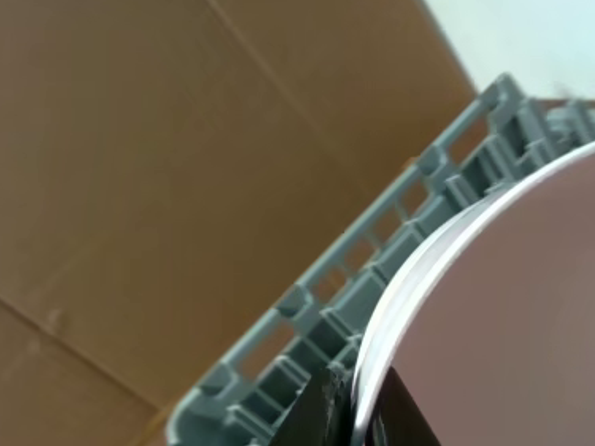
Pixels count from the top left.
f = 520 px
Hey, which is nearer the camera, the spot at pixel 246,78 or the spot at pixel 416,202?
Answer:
The spot at pixel 416,202.
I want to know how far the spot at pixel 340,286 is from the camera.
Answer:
Around 486 millimetres.
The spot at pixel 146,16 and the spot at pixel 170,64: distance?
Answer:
Around 51 millimetres.
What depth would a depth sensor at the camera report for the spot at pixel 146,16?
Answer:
Around 541 millimetres.
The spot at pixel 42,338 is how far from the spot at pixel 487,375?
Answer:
Around 575 millimetres.
